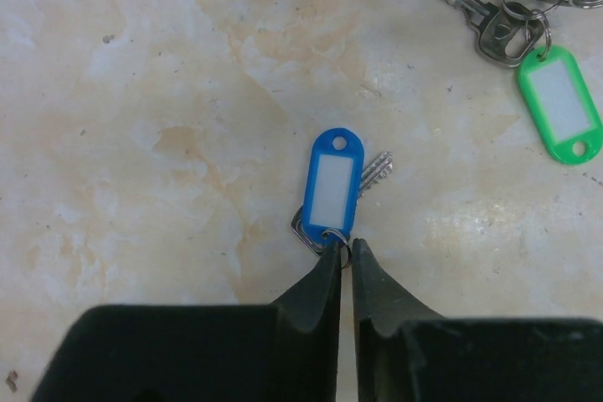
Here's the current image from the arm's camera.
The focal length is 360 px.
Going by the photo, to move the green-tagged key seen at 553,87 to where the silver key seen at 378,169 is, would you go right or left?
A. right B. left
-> B
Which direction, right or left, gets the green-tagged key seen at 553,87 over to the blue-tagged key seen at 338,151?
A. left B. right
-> A
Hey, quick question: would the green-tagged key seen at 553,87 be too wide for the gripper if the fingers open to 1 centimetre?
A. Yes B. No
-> A
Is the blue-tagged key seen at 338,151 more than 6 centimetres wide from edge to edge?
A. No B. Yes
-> A
